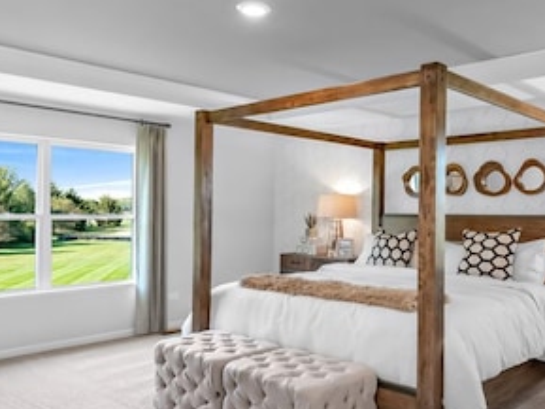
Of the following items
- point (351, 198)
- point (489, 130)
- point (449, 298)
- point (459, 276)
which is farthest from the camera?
point (351, 198)

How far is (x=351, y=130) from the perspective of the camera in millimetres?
6821

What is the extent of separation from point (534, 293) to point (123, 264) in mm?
4316

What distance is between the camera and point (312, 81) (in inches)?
200

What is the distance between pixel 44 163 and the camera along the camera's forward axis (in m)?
5.68

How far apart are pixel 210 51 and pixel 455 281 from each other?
2505mm

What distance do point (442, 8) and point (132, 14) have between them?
5.80 ft

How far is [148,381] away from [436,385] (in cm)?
242

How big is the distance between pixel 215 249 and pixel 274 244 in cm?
101

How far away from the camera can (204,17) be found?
3533mm

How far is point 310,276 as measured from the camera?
4816 millimetres

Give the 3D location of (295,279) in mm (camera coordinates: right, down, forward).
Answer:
(176, 568, 4276)

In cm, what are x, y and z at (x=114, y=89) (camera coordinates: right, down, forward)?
(-130, -94, 499)

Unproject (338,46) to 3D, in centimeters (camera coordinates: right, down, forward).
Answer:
(46, -107, 402)

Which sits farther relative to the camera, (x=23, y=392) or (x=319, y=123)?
(x=319, y=123)

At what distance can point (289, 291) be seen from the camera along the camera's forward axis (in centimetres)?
394

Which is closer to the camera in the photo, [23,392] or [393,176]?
[23,392]

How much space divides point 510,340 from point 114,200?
428 cm

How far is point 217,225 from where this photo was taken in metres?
7.04

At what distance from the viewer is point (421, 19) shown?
346 cm

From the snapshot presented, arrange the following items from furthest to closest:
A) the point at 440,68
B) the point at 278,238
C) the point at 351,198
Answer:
the point at 278,238, the point at 351,198, the point at 440,68

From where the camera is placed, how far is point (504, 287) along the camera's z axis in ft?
13.5

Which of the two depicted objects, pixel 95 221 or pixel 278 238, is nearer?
pixel 95 221
